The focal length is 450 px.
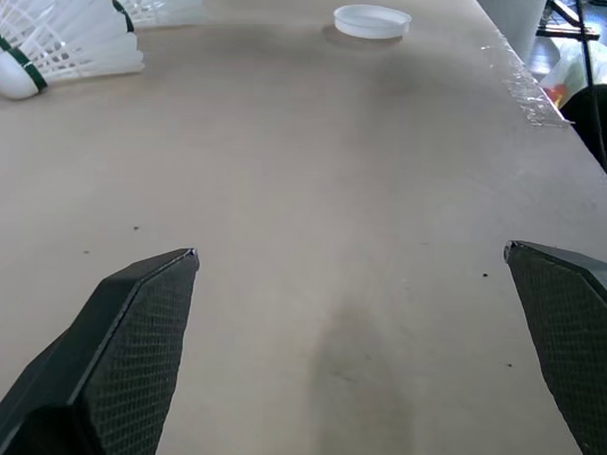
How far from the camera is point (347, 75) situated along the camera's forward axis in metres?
0.307

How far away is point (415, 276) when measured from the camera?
159 millimetres

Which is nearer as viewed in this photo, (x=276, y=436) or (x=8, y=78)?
(x=276, y=436)

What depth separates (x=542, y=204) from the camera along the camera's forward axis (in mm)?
194

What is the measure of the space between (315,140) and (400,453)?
0.532 feet

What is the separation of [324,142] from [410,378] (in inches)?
5.46

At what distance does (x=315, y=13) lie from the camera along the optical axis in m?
0.427

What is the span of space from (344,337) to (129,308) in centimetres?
8.3

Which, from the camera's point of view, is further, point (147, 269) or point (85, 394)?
point (147, 269)

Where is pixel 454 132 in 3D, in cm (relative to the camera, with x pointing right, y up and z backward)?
(8.4, 5.3, -24.5)

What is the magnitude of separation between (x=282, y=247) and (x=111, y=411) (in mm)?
111

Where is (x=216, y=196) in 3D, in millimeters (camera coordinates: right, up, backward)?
(-38, 13, -197)

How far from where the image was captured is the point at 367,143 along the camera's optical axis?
0.763 feet

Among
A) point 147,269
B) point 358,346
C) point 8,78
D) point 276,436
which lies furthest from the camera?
point 8,78

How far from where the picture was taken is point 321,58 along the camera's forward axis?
13.09 inches

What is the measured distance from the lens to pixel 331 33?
0.380 m

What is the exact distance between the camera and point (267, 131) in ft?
0.795

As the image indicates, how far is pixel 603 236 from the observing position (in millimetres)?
177

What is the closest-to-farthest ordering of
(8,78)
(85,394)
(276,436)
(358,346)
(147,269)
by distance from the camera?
(85,394) < (147,269) < (276,436) < (358,346) < (8,78)

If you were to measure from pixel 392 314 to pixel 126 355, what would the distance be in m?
0.097

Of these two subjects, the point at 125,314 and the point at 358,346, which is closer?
the point at 125,314

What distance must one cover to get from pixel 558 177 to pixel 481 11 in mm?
326

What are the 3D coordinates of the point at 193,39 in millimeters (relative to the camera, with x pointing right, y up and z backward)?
(-88, 152, -363)
